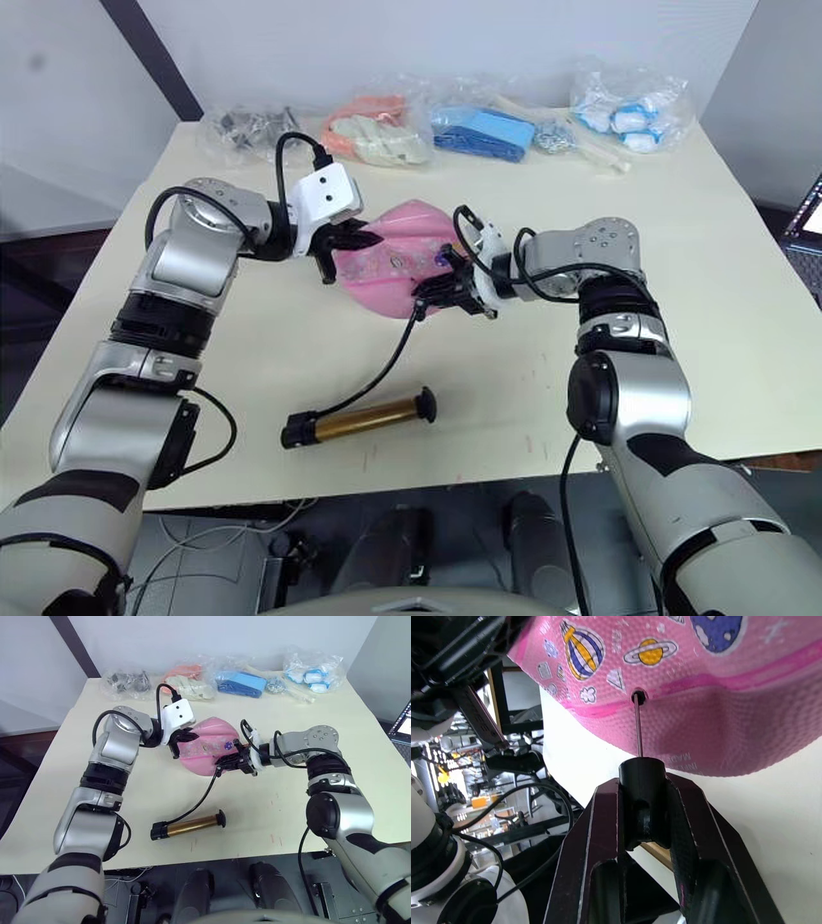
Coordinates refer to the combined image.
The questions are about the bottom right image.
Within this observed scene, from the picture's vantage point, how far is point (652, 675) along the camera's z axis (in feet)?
0.305

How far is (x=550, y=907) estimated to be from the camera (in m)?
0.053

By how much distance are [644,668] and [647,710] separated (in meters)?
0.018

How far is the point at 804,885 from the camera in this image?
14.1 centimetres

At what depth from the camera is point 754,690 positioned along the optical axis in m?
0.064

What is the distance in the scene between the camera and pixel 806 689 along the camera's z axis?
0.059 meters

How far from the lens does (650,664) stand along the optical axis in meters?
0.090

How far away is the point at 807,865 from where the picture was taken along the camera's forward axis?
0.138 metres

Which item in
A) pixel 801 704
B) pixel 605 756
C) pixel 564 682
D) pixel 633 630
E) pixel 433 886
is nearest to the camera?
pixel 801 704

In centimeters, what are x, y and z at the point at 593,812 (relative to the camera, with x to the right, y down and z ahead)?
(-0.7, 1.3, 7.1)

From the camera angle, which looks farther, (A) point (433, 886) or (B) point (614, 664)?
(A) point (433, 886)

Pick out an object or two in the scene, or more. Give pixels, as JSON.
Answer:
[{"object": "black needle holder", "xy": [641, 793]}]

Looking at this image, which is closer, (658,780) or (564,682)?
(658,780)

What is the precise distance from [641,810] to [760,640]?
0.057 metres

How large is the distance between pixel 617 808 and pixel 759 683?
50 mm

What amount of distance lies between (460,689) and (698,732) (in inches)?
4.33

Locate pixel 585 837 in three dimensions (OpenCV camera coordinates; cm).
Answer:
(-0.8, 1.8, 6.4)

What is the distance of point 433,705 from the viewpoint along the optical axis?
11.1cm
